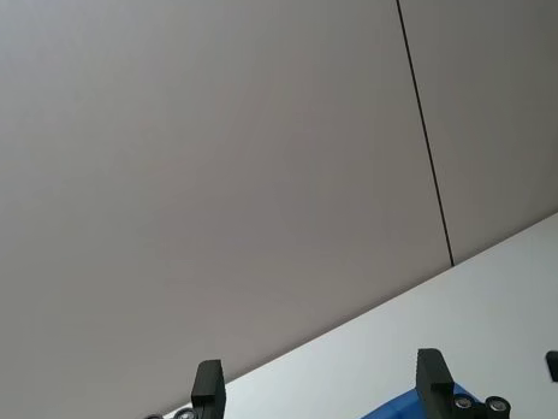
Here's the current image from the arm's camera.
The z-distance from the camera to the point at (468, 222) is 67.3 centimeters.
Of the point at (510, 252) and the point at (349, 106), the camera is farther from the point at (510, 252).
For the point at (413, 134) versus the point at (541, 391), the deeper object is the point at (413, 134).
